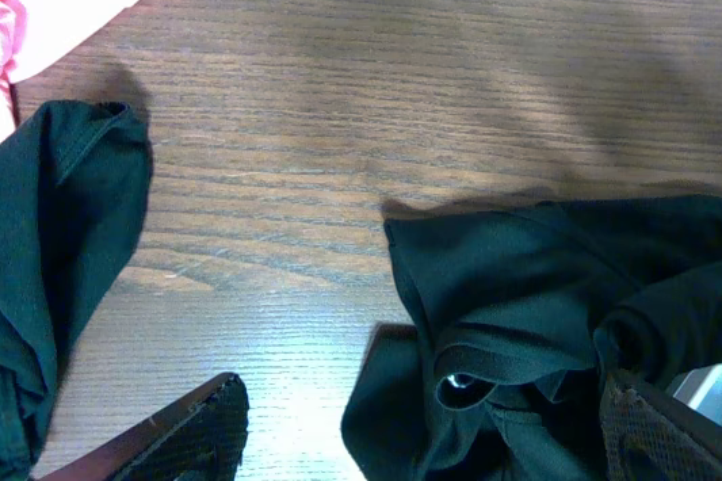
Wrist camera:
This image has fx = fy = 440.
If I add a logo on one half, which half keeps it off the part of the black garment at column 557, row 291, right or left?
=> left
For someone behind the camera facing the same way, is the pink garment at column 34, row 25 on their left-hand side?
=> yes
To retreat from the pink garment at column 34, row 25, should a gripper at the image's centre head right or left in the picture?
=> right
